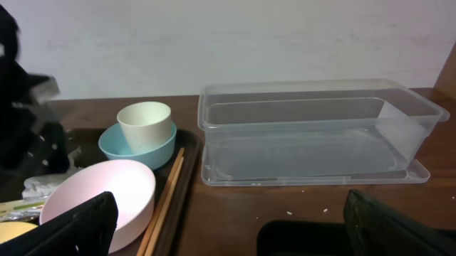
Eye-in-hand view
Input: Drag the light blue bowl located at (112, 144) horizontally toward the nearest side edge of the frame. Which of its sides is at the front, left or right?
Output: left
Input: A puck slides from the light blue bowl located at (112, 144) horizontally toward the left border of the image. Will it go over the image's central vertical line?
Output: no
